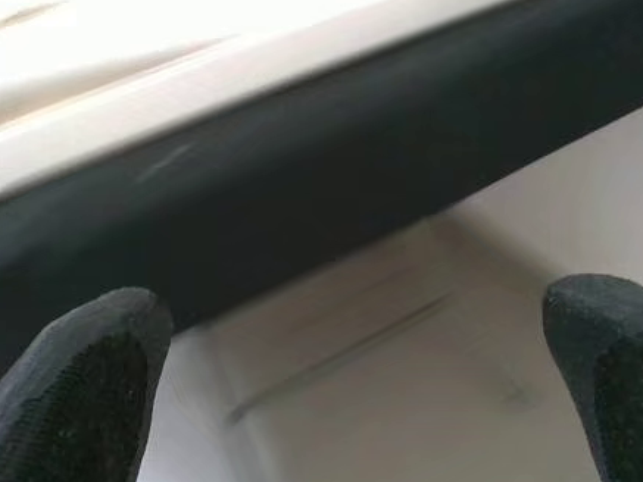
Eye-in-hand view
Question: please estimate depth for the spot at column 90, row 378
(A) 7.4 cm
(B) 14.2 cm
Answer: (A) 7.4 cm

Question: please estimate depth for the spot at column 598, row 413
(A) 18.6 cm
(B) 8.5 cm
(C) 88.4 cm
(D) 40.5 cm
Answer: (B) 8.5 cm

Question: please estimate depth for the spot at column 428, row 24
(A) 40.5 cm
(B) 85.2 cm
(C) 179.2 cm
(D) 377.0 cm
Answer: (A) 40.5 cm

Question: please estimate depth for the spot at column 593, row 291
(A) 9.1 cm
(B) 12.7 cm
Answer: (A) 9.1 cm

